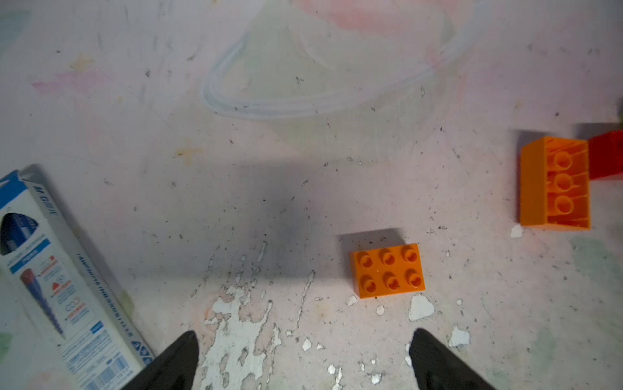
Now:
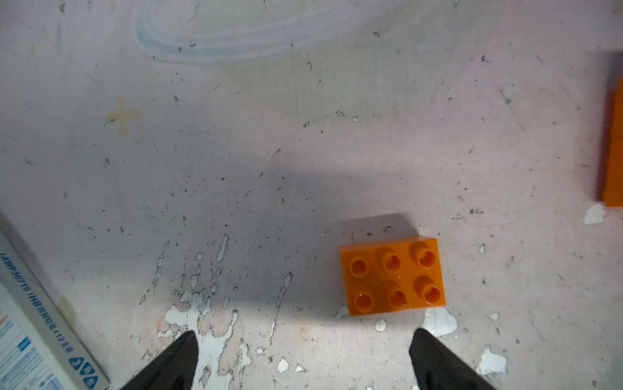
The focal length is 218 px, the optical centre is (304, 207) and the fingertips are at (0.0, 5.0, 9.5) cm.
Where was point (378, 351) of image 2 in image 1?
[379, 330]
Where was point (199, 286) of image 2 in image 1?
[242, 281]
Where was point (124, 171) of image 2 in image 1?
[186, 192]
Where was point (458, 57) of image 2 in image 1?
[426, 127]
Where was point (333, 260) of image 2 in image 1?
[345, 261]
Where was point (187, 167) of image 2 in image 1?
[236, 191]
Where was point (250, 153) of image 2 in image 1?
[285, 182]
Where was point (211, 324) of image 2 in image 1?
[250, 312]
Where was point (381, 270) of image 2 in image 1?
[382, 265]
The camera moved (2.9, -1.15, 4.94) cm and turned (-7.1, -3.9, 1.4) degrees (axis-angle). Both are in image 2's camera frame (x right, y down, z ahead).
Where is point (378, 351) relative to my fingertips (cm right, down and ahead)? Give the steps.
In image 1: (379, 330)
Lens distortion: small
With the camera's turn undone = (379, 330) rotated by (7.1, 3.9, -1.4) degrees = (394, 297)
Shift in y = 297 - 351 = -54 px
Pixels from centre = 297 - 207 = 90 px
Depth = (focal length · move down - pixels from centre · move ahead) / shift = (218 · (-1.15) - 90 · 4.94) / (-54) = (-250.7 - 444.6) / (-54) = -695.3 / (-54) = 12.9 cm
Right of the camera ≈ 4.4 cm
Down from the camera ≈ 7.9 cm
From the fingertips = (right, down, depth) - fingertips = (4.4, 7.9, 12.9) - (0.0, 5.0, 9.5) = (4.4, 2.9, 3.4) cm
Between the fingers? no
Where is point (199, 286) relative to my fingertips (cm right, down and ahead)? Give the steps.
In image 1: (242, 281)
Lens distortion: small
With the camera's turn undone = (242, 281) rotated by (7.1, 3.9, -1.4) degrees = (261, 252)
Shift in x = 261 - 199 = 62 px
Pixels from centre = 261 - 304 = -43 px
Depth = (focal length · move right - pixels from centre · move ahead) / shift = (218 · 2.9 - (-43) · 4.94) / 62 = (632.2 - (-212.42)) / 62 = 844.62 / 62 = 13.6 cm
Right of the camera ≈ -6.5 cm
Down from the camera ≈ 4.5 cm
From the fingertips = (right, down, depth) - fingertips = (-6.5, 4.5, 13.6) - (0.0, 5.0, 9.5) = (-6.5, -0.5, 4.1) cm
Between the fingers? no
